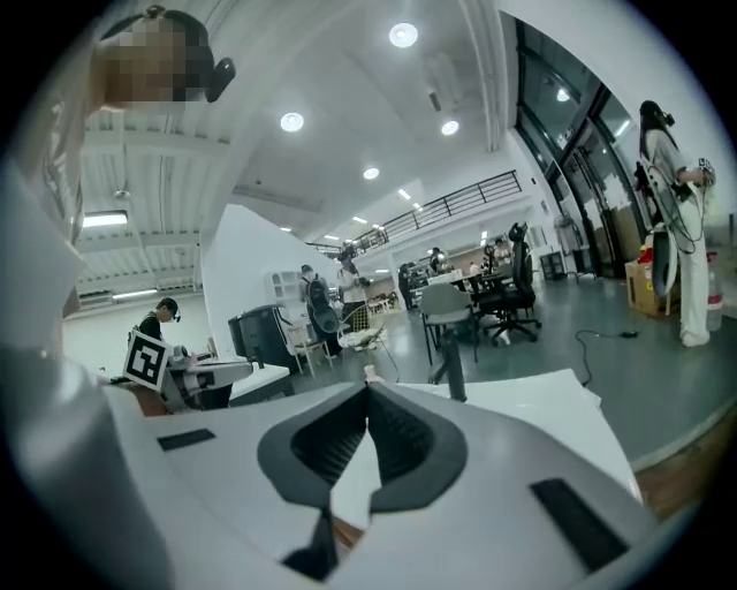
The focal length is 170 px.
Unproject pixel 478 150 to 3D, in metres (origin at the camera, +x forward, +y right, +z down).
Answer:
(4.315, 3.674, -4.961)

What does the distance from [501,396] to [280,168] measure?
6.83 meters

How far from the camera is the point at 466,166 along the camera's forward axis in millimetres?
4683

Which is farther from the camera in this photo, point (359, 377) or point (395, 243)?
point (395, 243)

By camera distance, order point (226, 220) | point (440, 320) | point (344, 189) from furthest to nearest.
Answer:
point (344, 189), point (226, 220), point (440, 320)

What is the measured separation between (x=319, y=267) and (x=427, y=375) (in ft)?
12.83

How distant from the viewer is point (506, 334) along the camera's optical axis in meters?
1.66

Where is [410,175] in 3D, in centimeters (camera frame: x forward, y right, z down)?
(591.0, 155.8, -469.1)

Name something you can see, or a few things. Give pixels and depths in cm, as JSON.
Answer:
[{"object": "faucet", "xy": [453, 367], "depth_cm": 36.4}]

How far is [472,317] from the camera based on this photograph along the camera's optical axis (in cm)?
143.4

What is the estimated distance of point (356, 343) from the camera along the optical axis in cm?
132.7

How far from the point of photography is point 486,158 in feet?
13.90

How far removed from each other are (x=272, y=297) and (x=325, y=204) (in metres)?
5.35

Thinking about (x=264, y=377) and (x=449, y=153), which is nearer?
(x=264, y=377)

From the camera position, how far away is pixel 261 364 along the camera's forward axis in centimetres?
113.9

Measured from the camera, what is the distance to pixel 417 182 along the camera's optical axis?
6.13m

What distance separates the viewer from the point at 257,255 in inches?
126.75

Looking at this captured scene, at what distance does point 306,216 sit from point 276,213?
1.35m
